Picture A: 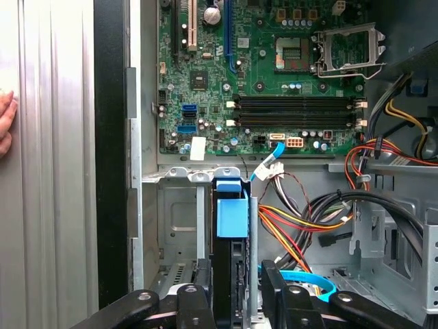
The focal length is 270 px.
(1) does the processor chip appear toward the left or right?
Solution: Right
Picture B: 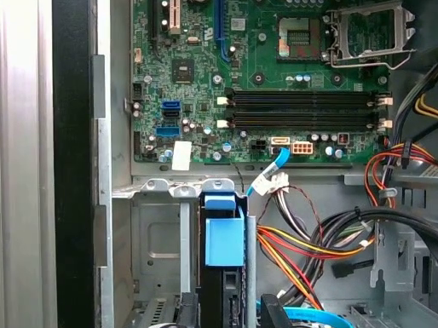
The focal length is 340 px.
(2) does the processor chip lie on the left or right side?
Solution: Right
